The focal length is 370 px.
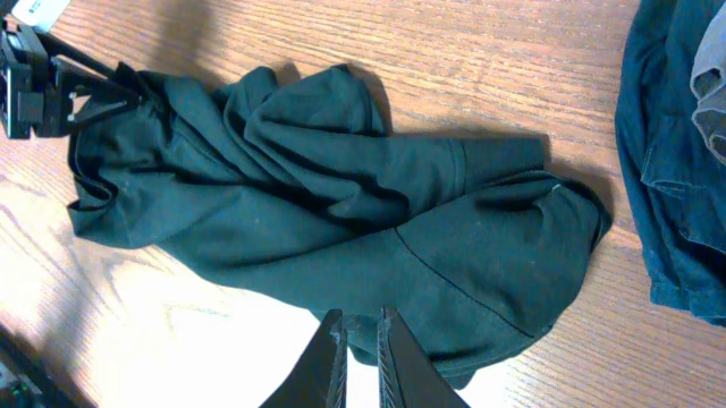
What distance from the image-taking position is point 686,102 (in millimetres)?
208

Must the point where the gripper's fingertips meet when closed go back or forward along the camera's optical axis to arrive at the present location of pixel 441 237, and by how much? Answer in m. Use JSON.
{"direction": "forward", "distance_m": 0.172}

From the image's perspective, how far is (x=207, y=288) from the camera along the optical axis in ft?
1.251

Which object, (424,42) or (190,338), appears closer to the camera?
(424,42)

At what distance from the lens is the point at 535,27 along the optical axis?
27.7 cm

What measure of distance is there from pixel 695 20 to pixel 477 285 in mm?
198

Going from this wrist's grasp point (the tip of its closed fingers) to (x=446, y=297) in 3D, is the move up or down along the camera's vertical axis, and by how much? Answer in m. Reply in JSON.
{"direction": "down", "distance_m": 0.033}

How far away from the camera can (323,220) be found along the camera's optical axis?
311 mm

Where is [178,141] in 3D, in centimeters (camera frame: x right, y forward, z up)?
(-18.5, 37.5, 6.2)

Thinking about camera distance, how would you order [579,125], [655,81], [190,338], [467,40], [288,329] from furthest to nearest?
[190,338], [288,329], [467,40], [579,125], [655,81]

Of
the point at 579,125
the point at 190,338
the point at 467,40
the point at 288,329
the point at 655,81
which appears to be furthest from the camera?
the point at 190,338

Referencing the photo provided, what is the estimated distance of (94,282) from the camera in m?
0.451

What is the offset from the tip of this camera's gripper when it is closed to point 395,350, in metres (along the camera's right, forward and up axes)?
(0.007, -0.025, 0.007)

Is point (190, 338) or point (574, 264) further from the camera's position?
point (190, 338)

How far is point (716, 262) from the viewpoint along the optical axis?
0.657 ft

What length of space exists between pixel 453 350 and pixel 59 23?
2.217ft

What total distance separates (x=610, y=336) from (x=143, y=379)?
1.486ft

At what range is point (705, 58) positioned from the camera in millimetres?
163

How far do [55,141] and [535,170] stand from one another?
60.8 centimetres

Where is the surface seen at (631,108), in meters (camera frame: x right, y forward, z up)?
(0.175, 0.235, 0.061)

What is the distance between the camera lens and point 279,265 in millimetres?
313

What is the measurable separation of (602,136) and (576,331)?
0.136 m

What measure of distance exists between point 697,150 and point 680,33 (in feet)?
0.229

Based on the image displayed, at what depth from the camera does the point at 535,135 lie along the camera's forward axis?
27.1 cm

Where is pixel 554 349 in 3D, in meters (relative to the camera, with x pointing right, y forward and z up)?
(0.136, 0.255, -0.103)

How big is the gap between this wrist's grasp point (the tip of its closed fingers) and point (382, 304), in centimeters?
19.3

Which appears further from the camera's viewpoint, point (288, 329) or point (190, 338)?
point (190, 338)
